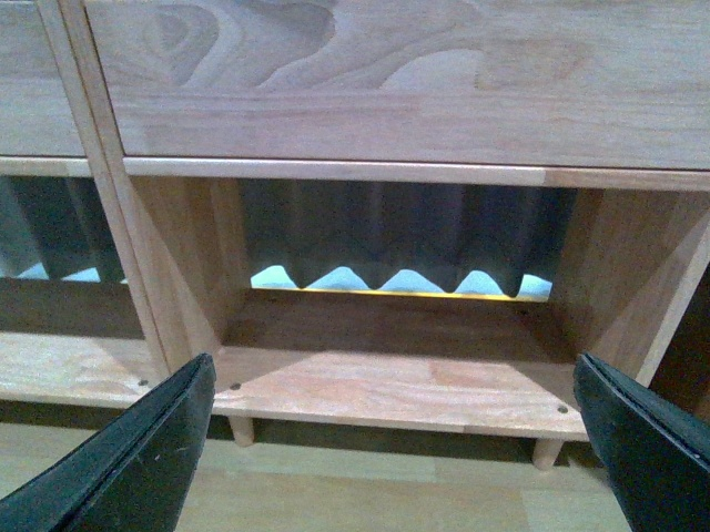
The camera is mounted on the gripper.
Figure out whether pixel (678, 63) or pixel (152, 415) is nearer the camera. pixel (152, 415)
What depth does the camera see pixel (628, 32) at? around 32.6 cm
Depth comparison between pixel (572, 79) and pixel (293, 327): which is farther? pixel (293, 327)
Pixel (154, 99) is how far from the camera? around 38.2 cm
I want to know how far pixel (318, 248) is from the camera. around 85.8 cm
What's the straight distance from pixel (318, 248) over to pixel (678, 63)? around 62.3 cm
